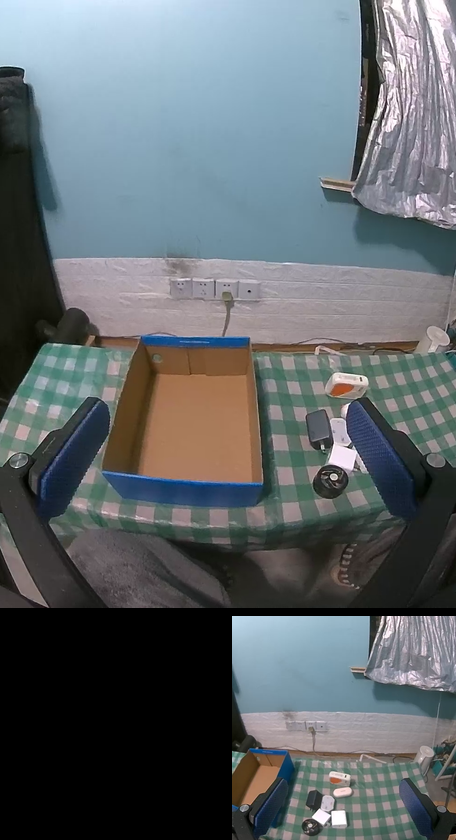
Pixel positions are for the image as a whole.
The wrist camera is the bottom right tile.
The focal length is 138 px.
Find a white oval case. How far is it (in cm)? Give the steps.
Location: (343, 792)
Endpoints: (333, 794), (353, 790)
Size in the image = √((353 - 333)² + (794 - 790)²) = 20 px
True size ≈ 8.0 cm
Distance from the camera = focal length · true size / size in the image = 138 · 8.0 / 20 = 55.2 cm
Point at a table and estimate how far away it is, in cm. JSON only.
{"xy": [371, 811], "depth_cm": 47.5}
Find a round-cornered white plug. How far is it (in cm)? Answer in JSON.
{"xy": [328, 803], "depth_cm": 48.3}
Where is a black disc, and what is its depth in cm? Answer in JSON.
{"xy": [310, 827], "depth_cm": 38.2}
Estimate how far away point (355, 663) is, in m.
0.762
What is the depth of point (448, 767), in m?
0.920
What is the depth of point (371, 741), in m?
1.132
